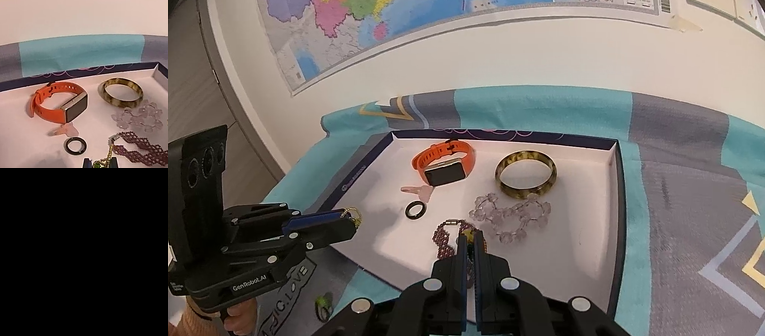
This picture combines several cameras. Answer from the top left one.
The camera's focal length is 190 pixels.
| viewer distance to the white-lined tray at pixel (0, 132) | 7.7 in |
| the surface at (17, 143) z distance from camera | 7.4 in |
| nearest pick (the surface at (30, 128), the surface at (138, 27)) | The surface at (30, 128) |
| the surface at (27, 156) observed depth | 6.9 in |
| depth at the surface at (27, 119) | 8.5 in |
